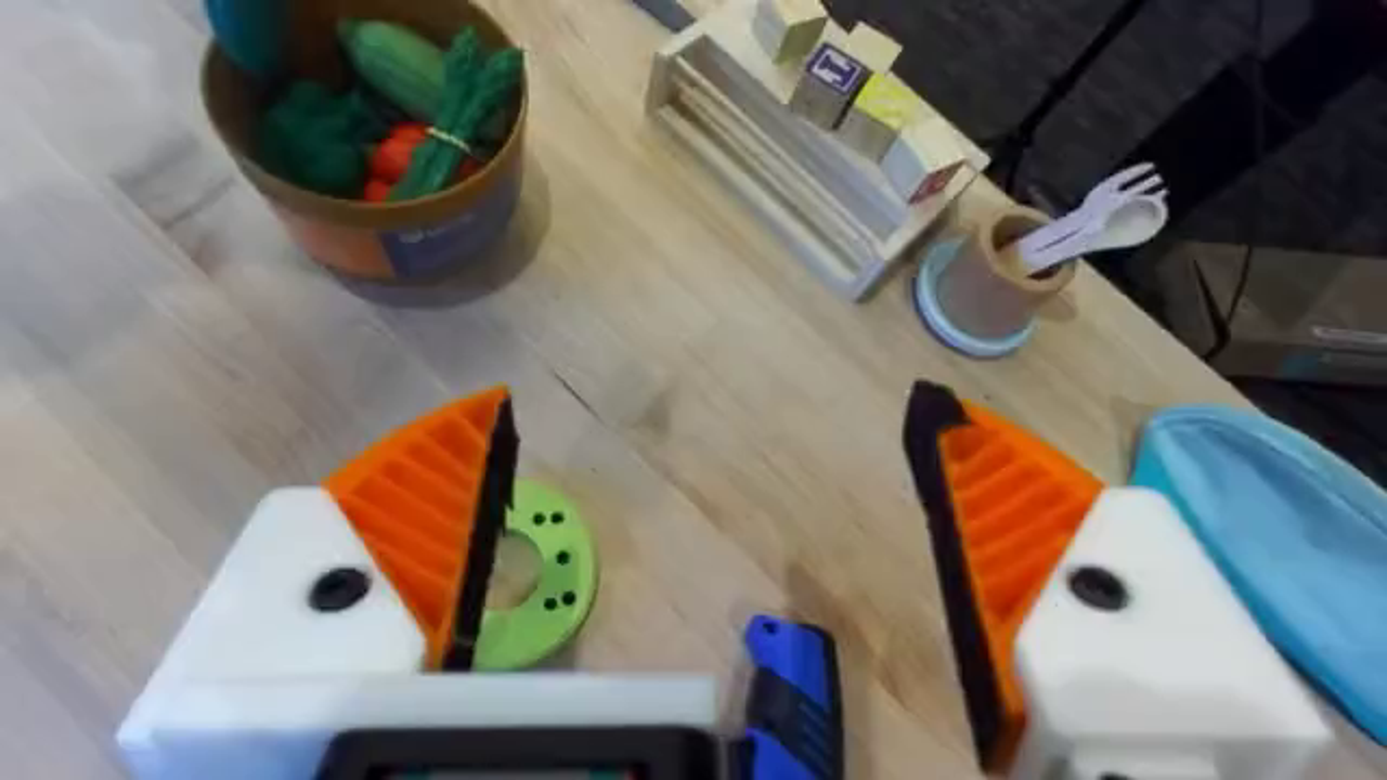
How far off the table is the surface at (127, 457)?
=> 0 millimetres.
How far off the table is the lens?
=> 404 millimetres.
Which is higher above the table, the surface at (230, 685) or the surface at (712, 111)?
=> The surface at (230, 685).
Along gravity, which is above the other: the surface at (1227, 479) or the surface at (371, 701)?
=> The surface at (371, 701).
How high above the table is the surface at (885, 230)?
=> 41 millimetres.
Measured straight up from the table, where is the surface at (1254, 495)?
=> 52 millimetres.
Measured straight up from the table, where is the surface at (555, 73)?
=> 0 millimetres.
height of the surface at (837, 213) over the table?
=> 31 millimetres.
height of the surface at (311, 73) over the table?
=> 56 millimetres.
